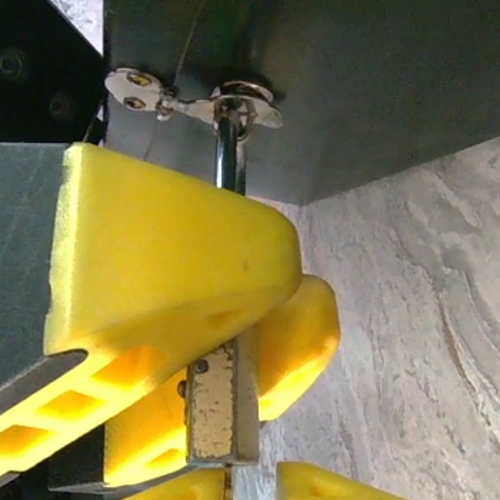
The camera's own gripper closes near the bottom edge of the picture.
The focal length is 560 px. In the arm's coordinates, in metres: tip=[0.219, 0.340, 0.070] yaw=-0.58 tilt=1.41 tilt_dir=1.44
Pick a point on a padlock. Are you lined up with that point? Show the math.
Padlock: pixel (223, 416)
Spot straight below the gripper: (255, 491)
Gap right in the image: about 0.010 m (measured in the arm's xy plane; from this camera angle, the point appears left of the landing spot)
Gap up in the image: about 0.009 m
Image right, in the arm's axes = (cos(yaw), sin(yaw)) = (cos(-0.58), sin(-0.58)) = (0.836, -0.548)
Image up, in the arm's axes = (-sin(yaw), cos(yaw)) = (0.548, 0.836)
Move = gap right * image right + gap up * image up = 0.010 * (0.836, -0.548) + 0.009 * (0.548, 0.836) = (0.013, 0.002) m
Goal = tip + move = (0.219, 0.340) + (0.013, 0.002) = (0.232, 0.342) m
Distance to move = sqrt(0.013^2 + 0.002^2) = 0.013 m
Lined up (within 0.02 m)? 0.013 < 0.02, so yes
